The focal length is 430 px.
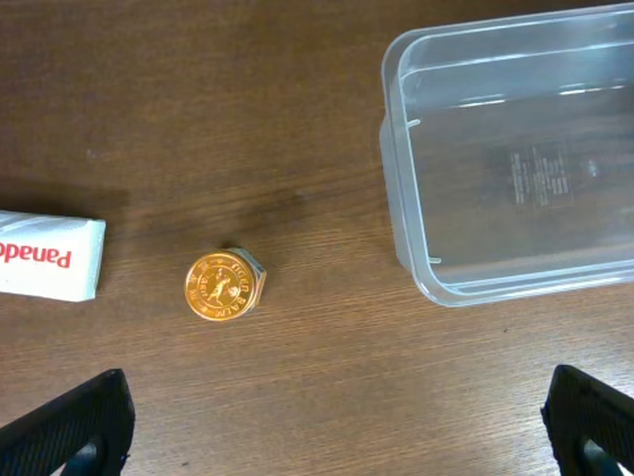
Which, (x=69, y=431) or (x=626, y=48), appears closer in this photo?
(x=69, y=431)

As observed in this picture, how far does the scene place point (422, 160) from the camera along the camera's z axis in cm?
29.7

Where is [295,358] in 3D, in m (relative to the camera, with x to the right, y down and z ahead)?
(-0.014, 0.082, 0.292)

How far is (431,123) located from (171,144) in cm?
18.1

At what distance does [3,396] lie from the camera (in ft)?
0.963

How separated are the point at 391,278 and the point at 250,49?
0.188 meters

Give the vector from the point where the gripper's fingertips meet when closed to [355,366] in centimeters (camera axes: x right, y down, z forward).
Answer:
(2.2, 5.4, 19.6)

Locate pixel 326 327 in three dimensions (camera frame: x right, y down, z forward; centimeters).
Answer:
(0.7, 6.1, 29.3)

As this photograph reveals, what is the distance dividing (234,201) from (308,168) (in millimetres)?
55

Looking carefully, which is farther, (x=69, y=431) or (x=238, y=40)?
(x=238, y=40)

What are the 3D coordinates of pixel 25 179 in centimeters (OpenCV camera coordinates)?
(-19.6, -4.0, 30.1)

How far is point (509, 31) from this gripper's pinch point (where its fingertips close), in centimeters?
19.3

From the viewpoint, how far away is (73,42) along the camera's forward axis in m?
0.305

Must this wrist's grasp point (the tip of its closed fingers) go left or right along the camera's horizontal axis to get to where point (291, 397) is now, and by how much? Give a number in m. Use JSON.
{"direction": "left", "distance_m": 0.022}

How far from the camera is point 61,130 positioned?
30.2cm

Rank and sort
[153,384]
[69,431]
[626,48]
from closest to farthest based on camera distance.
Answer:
[69,431] < [626,48] < [153,384]

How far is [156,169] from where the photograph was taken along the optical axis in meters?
0.300

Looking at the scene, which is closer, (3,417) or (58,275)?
(58,275)

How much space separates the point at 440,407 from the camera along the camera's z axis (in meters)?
0.289

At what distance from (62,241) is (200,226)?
0.081m

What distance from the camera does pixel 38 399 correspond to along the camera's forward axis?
29.3cm

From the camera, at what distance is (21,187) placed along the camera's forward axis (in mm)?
300

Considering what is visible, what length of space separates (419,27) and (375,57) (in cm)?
3.9

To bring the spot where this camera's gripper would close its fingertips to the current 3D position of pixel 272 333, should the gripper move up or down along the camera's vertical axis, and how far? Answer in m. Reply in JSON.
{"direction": "down", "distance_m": 0.031}

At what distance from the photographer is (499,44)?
8.44 inches

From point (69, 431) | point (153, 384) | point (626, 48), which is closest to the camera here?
point (69, 431)

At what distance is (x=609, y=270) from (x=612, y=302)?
0.383 ft
